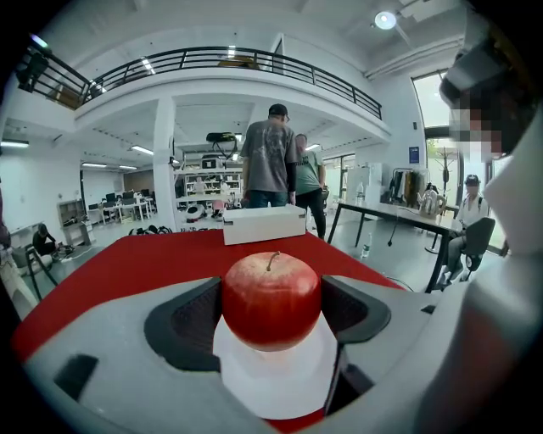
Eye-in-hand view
Prompt: the depth at point (261, 142)?
A) 1.98 meters B) 0.95 meters C) 0.22 meters D) 0.46 meters
Response: B

Prompt: Which one is closer to the lens, point (371, 226) or point (353, 157), in this image?
A) point (371, 226) B) point (353, 157)
Response: A

Prompt: How far off is point (190, 208) from whoever took this picture?
A) 1.10 meters B) 0.59 meters C) 2.03 meters D) 0.32 meters
Response: C

Prompt: Let me know the depth of point (365, 175).
A) 11.65 meters B) 3.44 meters C) 6.33 meters D) 21.43 meters
Response: B

